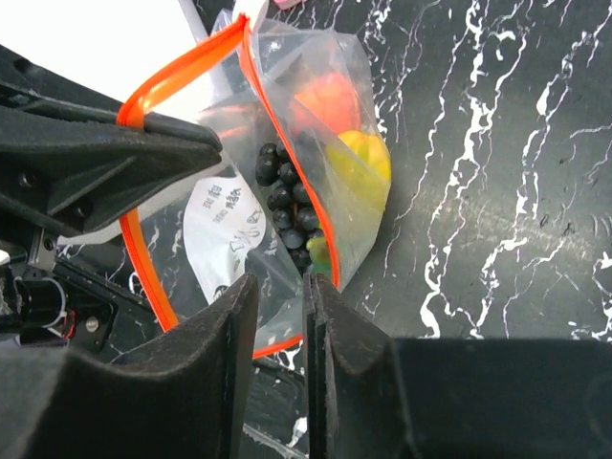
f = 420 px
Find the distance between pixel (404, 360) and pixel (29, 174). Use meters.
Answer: about 0.185 meters
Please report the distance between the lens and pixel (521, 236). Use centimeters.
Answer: about 38.8 centimeters
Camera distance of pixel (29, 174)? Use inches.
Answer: about 6.7 inches
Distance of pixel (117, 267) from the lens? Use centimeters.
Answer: about 53.5 centimeters
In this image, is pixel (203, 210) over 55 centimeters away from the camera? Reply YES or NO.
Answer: NO
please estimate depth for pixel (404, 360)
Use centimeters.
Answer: about 3.8 centimeters
